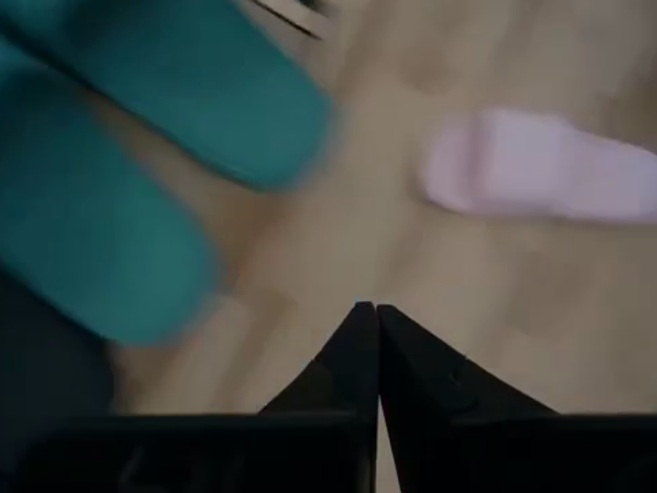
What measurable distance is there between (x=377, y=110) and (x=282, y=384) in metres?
0.28

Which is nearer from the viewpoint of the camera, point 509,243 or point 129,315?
point 129,315

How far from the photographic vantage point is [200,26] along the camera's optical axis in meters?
0.24

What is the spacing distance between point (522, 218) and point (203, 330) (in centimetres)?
32.9

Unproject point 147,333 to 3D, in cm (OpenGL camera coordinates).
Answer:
(-9.4, -4.5, -23.0)

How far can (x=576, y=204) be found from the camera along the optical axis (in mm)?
441

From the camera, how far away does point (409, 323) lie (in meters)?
0.09

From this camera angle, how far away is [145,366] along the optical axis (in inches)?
15.77

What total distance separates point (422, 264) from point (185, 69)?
277mm

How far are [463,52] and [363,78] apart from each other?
10.8 centimetres

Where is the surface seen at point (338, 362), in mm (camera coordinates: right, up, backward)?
(2, -19, -73)

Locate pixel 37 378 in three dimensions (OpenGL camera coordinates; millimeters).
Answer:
(-148, -67, -225)

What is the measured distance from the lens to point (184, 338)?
1.328 ft

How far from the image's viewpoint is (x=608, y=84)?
18.10 inches

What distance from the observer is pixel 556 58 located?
1.495 feet

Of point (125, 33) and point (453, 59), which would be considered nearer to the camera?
point (125, 33)

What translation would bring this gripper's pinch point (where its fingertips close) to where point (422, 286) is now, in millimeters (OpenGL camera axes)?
(79, -19, -318)

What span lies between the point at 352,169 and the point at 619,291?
301mm

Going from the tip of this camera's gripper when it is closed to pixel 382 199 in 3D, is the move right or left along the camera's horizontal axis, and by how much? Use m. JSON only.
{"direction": "right", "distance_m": 0.040}

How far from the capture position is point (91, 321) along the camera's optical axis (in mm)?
226

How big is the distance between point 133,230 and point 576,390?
1.421ft

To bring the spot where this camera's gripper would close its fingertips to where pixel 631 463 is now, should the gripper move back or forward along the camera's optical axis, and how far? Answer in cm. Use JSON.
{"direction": "back", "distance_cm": 7.4}

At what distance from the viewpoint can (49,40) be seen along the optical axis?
0.747 ft

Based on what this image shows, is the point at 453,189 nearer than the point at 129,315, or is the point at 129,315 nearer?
the point at 129,315

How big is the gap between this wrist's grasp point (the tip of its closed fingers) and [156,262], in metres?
0.16
